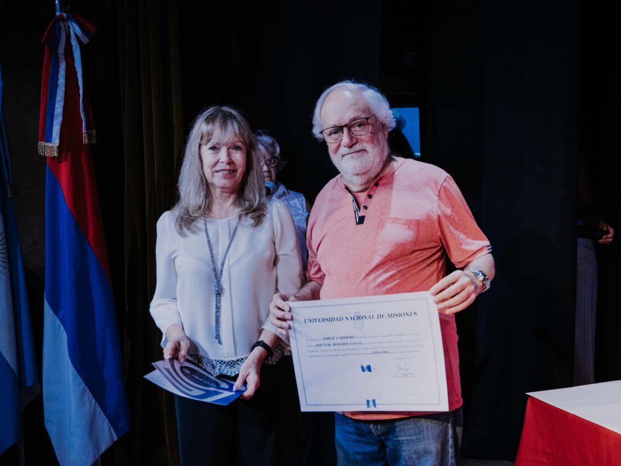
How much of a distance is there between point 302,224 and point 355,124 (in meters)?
0.92

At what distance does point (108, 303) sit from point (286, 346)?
1.15 meters

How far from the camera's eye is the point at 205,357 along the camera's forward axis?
1.53m

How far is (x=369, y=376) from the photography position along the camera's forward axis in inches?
49.1

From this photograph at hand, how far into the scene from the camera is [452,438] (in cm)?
131

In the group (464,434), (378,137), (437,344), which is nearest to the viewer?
(437,344)

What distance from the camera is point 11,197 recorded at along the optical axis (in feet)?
7.90

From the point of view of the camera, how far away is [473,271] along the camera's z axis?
1.22m

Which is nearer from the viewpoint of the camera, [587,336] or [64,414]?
[64,414]

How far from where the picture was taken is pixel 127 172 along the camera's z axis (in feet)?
8.16

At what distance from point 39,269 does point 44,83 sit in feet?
3.44

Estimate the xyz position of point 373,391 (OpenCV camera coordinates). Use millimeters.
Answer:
(162, 406, 1245)

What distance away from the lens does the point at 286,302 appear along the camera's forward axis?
1.32 metres

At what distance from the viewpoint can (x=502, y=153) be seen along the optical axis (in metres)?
2.51

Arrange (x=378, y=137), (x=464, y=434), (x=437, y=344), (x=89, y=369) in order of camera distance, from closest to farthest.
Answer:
(x=437, y=344) < (x=378, y=137) < (x=89, y=369) < (x=464, y=434)

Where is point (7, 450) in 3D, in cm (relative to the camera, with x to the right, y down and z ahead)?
(-153, 110, 252)

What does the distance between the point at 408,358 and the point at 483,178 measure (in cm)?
163

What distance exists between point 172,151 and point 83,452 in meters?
1.46

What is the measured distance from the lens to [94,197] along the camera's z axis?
2.32 metres

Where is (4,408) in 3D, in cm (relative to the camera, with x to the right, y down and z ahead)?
(-139, 80, 227)

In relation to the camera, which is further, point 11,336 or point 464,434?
point 464,434

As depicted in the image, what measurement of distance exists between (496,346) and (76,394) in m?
2.08

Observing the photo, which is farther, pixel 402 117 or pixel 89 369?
pixel 402 117
